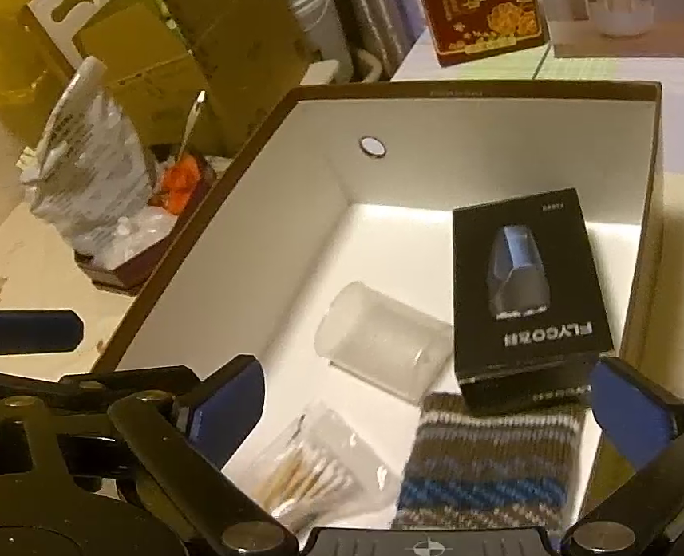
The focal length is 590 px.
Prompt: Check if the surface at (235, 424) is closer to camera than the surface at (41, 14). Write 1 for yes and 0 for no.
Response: 1

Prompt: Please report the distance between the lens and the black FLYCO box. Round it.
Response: Approximately 29 centimetres.

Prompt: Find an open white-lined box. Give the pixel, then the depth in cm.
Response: (510, 117), 32 centimetres

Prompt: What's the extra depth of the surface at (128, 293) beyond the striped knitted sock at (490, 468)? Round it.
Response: The surface at (128, 293) is farther by 70 centimetres.

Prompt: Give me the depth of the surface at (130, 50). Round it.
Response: Around 100 centimetres.

